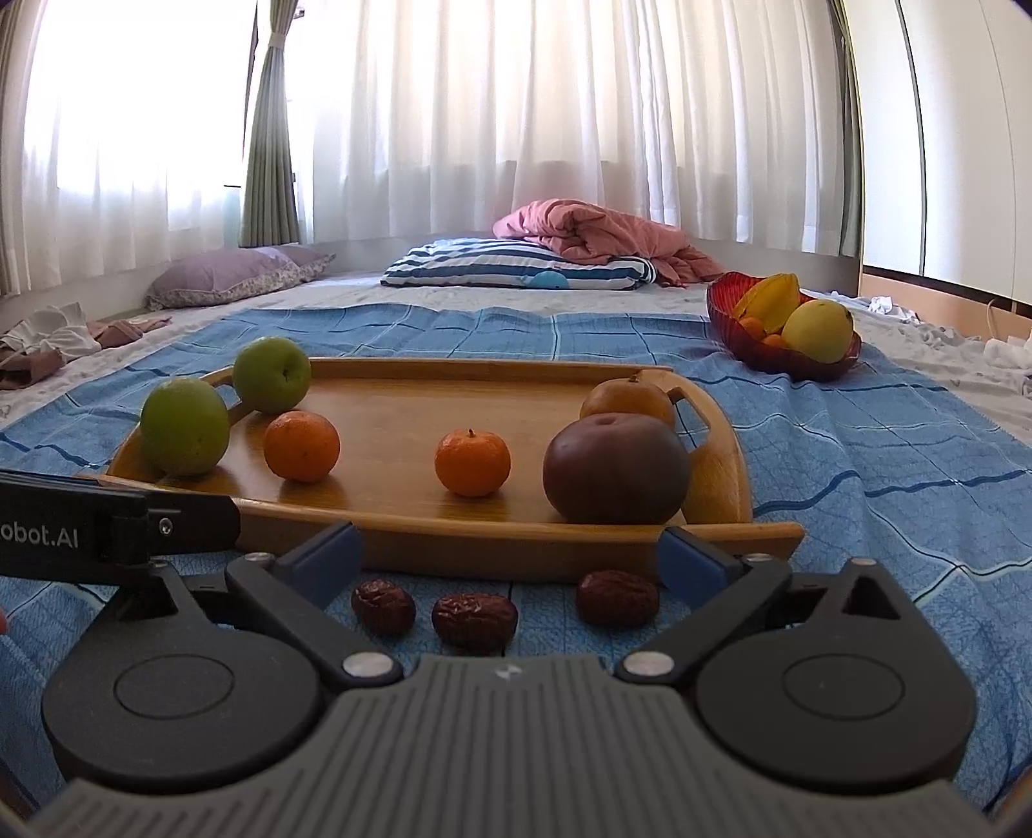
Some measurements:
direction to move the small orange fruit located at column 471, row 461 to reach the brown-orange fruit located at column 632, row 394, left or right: right
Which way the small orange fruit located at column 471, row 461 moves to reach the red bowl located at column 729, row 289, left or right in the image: right.
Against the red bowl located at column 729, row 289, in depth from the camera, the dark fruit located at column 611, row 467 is closer.
